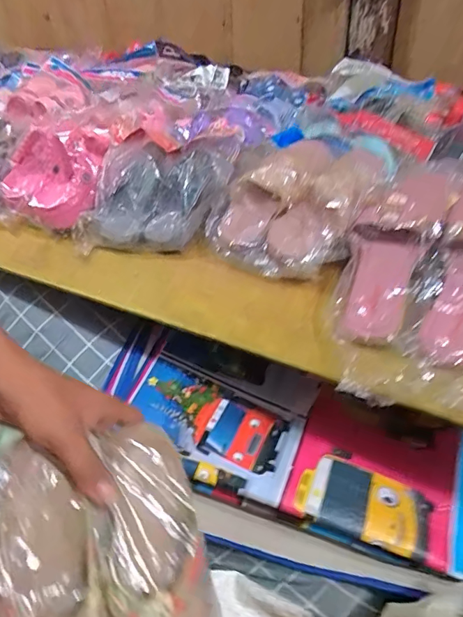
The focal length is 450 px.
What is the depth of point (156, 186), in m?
0.66
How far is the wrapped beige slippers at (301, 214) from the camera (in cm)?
64.8
